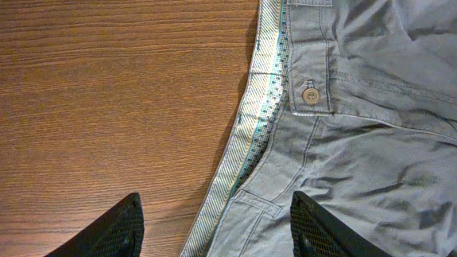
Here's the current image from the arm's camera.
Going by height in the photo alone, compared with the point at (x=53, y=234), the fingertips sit higher.
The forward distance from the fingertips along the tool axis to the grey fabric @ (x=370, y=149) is 15.0 cm.
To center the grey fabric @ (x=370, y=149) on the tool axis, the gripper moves 15.7 cm to the right and 7.6 cm down.
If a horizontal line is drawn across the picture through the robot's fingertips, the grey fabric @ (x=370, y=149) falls above it.
